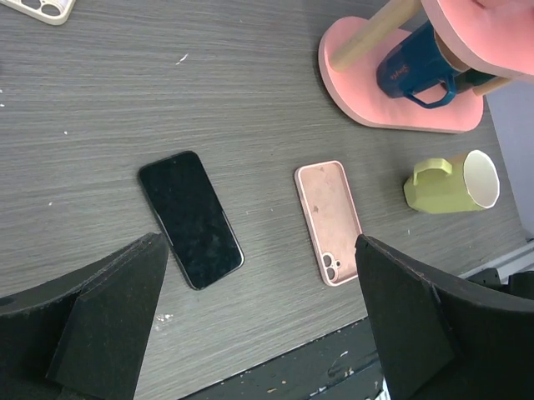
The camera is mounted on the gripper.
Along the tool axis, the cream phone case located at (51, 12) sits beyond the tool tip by 0.285 meters.
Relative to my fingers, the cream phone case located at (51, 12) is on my left.
